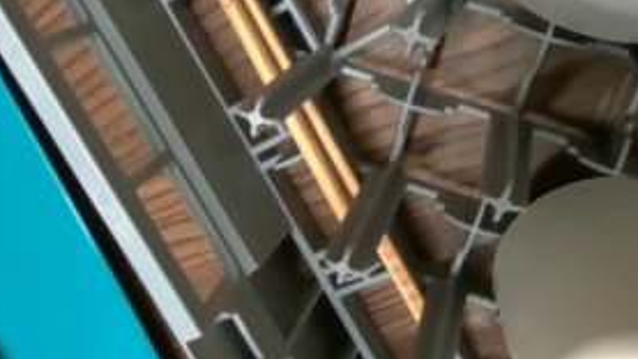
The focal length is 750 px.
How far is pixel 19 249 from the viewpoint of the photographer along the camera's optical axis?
1.253 ft

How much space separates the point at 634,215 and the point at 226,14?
171 mm

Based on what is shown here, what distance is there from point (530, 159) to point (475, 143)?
0.030 m

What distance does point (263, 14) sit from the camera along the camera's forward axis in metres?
0.279

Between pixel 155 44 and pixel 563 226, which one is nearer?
pixel 563 226

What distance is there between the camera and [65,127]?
8.93 inches

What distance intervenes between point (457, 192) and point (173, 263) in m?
0.116

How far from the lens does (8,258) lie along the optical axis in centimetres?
38.6

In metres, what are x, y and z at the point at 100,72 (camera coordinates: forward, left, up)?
(0.332, 0.099, 0.048)

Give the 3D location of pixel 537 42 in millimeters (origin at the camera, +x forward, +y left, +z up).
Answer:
(273, -79, 50)

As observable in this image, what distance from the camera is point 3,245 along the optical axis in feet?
1.260

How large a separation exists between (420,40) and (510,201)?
68 mm

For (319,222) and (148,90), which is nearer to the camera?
(148,90)

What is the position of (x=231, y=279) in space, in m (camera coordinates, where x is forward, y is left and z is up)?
(0.271, 0.032, -0.036)

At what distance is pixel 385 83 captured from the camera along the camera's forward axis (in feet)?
0.930

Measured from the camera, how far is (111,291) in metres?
0.375

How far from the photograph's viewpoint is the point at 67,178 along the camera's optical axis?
1.173ft

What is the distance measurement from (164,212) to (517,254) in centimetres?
17.7

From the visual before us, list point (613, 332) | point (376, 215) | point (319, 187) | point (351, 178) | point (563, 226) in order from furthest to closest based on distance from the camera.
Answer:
point (319, 187), point (351, 178), point (376, 215), point (563, 226), point (613, 332)

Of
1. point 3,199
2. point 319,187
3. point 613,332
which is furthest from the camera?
point 3,199

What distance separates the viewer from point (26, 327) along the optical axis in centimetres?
40.0

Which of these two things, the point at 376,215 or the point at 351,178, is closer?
the point at 376,215

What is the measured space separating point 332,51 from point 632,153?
0.116 m
